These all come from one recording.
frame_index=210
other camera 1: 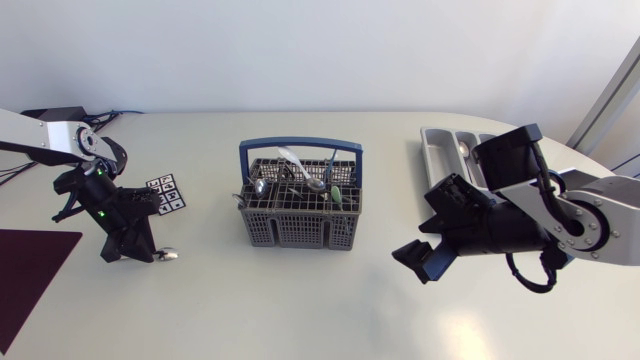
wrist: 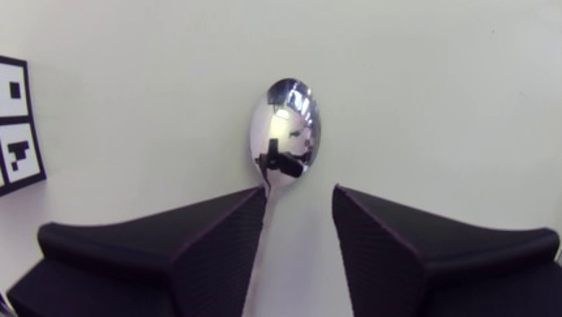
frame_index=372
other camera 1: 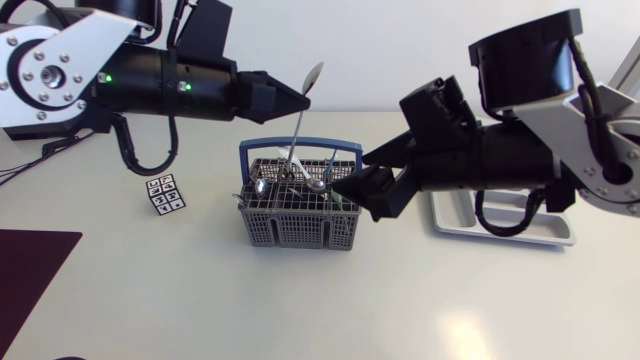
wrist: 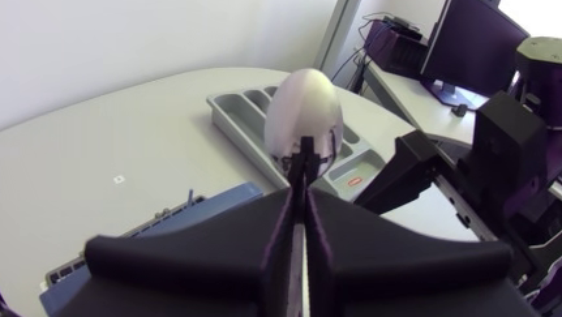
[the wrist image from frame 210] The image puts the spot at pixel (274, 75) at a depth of 12 cm.
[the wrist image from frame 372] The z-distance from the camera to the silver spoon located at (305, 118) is 11 cm.
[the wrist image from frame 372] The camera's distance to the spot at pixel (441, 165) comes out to 20 cm.
